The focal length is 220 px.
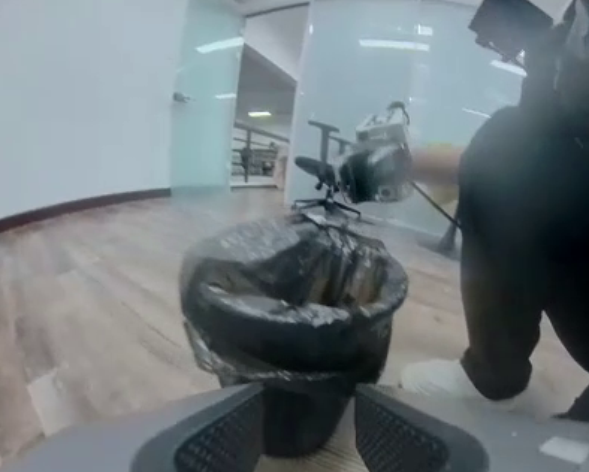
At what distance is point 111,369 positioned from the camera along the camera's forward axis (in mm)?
330

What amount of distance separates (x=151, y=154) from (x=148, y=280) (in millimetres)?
1919

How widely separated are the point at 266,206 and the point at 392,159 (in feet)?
6.49

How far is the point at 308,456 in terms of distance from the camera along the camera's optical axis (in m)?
0.24

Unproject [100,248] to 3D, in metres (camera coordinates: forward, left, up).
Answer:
(0.884, 0.904, -0.025)

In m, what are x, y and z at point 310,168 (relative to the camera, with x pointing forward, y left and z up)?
(1.844, -0.124, 0.558)

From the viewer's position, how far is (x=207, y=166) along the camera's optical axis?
268.8 cm

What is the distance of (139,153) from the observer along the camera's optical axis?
1.94 m

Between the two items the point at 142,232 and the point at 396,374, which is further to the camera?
the point at 142,232

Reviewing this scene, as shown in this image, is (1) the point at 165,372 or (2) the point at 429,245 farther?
(2) the point at 429,245

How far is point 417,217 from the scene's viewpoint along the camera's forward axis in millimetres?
1996

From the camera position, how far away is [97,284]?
1.997 ft

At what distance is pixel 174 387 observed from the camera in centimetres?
32.7

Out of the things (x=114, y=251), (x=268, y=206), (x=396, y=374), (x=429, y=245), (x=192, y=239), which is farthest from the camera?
(x=268, y=206)

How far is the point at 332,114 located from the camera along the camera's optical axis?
2290mm

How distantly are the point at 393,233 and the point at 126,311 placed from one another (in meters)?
1.90

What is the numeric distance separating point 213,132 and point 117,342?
8.989ft

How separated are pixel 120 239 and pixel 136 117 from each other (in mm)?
1500

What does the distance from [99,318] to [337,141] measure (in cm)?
224.0

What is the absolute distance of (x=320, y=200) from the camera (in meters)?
2.17

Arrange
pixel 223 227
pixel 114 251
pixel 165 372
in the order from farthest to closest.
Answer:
1. pixel 223 227
2. pixel 114 251
3. pixel 165 372

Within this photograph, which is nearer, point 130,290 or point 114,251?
point 130,290

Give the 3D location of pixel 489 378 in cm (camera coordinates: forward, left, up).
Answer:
(26.1, -33.9, -23.2)
